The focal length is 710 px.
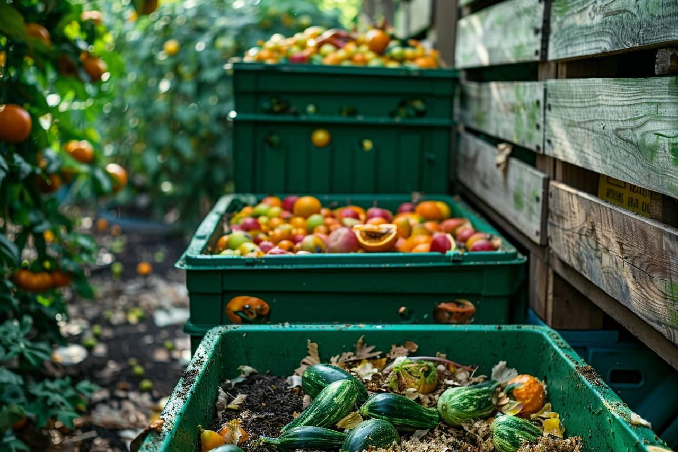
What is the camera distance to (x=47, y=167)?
3.23m

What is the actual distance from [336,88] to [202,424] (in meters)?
2.21

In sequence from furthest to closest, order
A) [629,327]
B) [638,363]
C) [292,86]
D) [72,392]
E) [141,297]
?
1. [141,297]
2. [292,86]
3. [72,392]
4. [638,363]
5. [629,327]

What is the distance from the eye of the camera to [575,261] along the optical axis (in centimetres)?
224

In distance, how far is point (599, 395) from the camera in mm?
1654

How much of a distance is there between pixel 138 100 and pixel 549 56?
500 centimetres

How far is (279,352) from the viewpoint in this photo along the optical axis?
213cm

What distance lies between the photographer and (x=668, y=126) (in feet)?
5.28

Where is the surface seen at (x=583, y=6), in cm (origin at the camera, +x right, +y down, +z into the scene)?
(73, -65, 212)

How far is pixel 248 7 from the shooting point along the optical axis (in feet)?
21.8

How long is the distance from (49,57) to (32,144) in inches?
15.6

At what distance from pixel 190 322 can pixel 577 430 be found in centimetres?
132

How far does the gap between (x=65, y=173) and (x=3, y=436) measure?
4.26ft

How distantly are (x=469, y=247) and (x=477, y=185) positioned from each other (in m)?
0.90

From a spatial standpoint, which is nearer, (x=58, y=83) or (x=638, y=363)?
(x=638, y=363)

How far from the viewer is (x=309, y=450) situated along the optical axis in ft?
5.56

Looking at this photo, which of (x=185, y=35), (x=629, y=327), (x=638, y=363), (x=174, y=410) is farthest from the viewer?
(x=185, y=35)

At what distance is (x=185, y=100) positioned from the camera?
6.41 metres

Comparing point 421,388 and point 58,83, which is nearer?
point 421,388

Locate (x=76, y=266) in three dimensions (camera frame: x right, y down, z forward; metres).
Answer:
(-1.21, 0.19, 3.27)

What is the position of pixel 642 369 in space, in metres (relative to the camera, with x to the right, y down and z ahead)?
(0.98, 0.46, 2.32)

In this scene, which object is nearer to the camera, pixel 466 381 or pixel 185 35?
pixel 466 381

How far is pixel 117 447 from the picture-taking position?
324 cm
